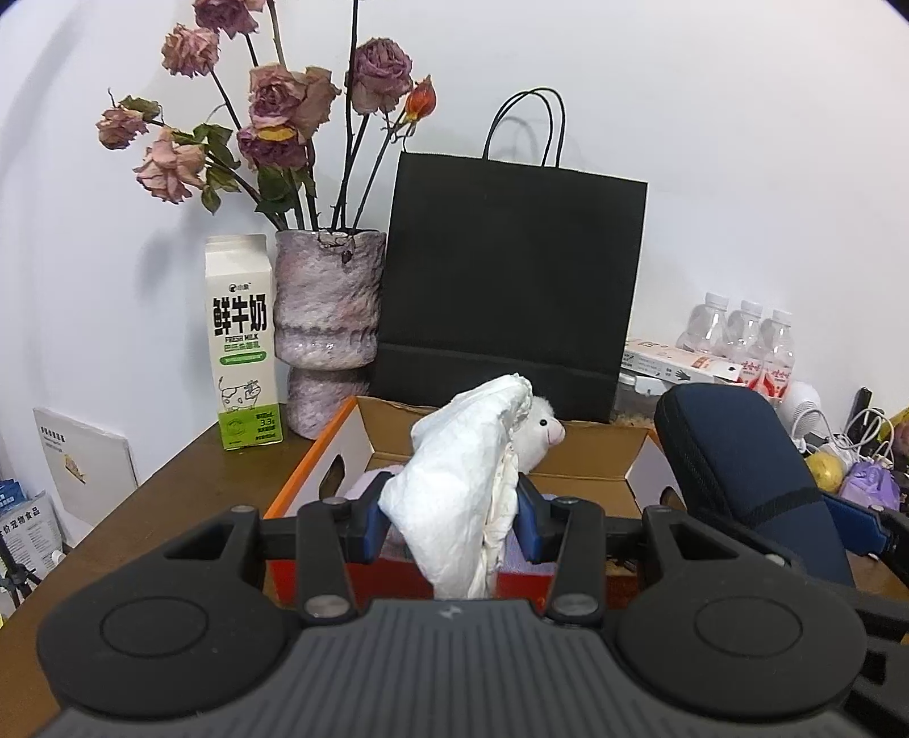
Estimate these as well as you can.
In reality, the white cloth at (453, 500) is 0.035 m wide.
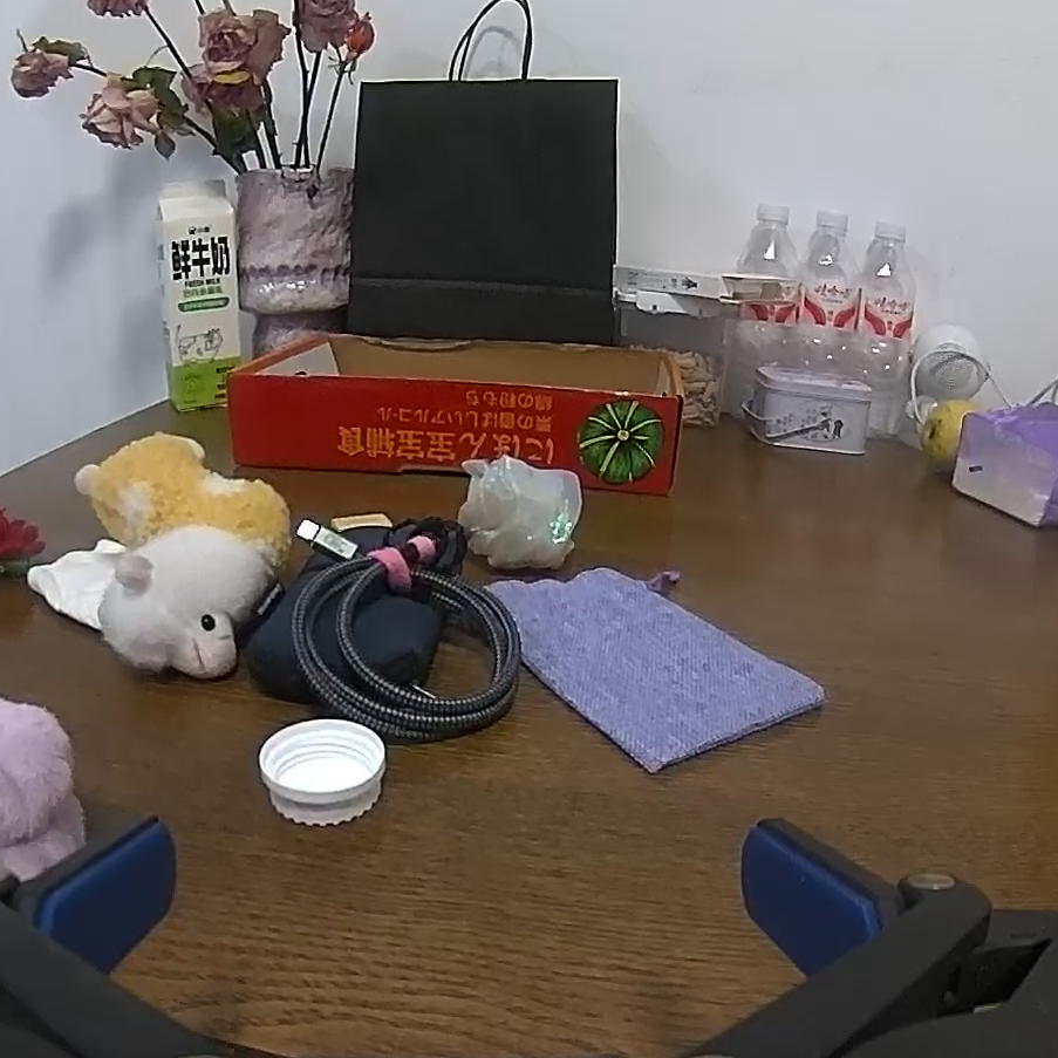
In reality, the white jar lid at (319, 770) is 0.040 m wide.
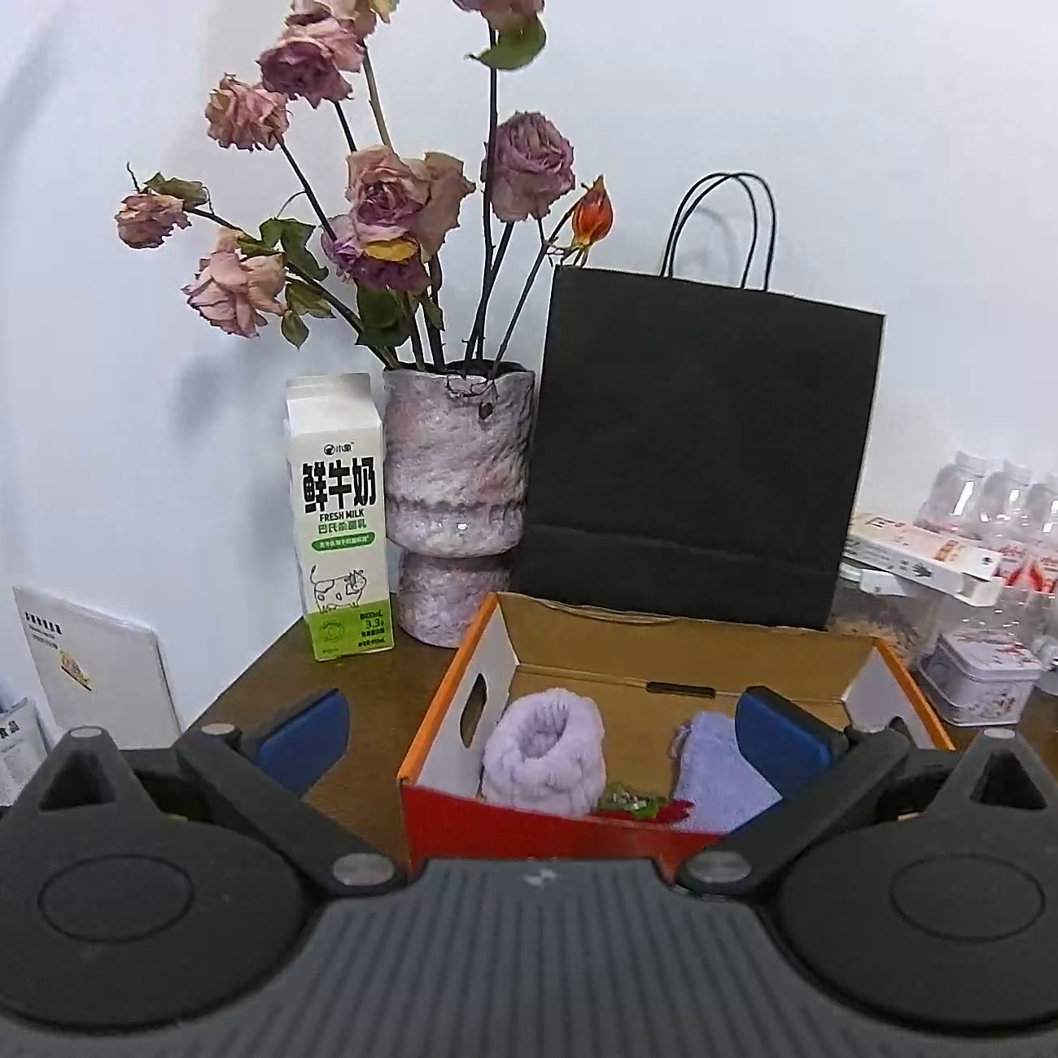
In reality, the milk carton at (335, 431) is 0.073 m wide.
